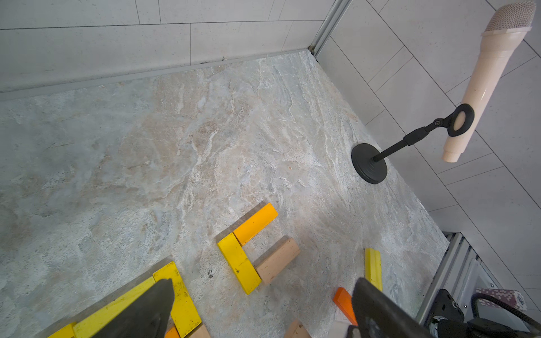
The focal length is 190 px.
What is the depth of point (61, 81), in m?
0.328
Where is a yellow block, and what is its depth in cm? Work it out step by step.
Pixel: (246, 275)
Edges: (224, 238), (254, 288)
Span in pixels = √((254 - 224)² + (288 - 238)²) = 58 px
Actual span ≈ 8.9 cm
Depth = focal length × actual span / span in pixels = 190 × 8.9 / 58 = 29.2 cm
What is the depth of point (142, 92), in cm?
36.7
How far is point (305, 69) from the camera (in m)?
0.590
